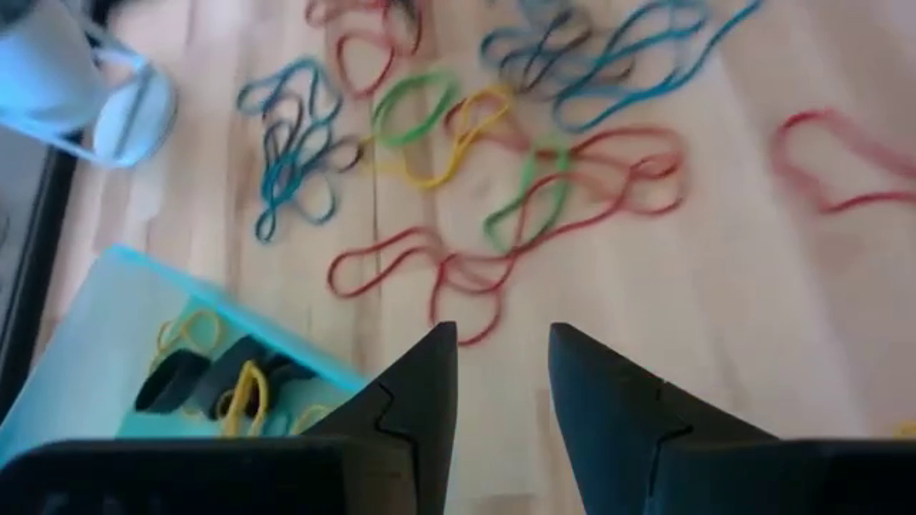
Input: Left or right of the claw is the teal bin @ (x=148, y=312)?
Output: Pretty sure it's left.
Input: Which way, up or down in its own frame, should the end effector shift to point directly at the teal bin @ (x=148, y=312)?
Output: Move down.
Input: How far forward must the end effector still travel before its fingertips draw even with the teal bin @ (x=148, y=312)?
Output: 21.3 centimeters ahead.
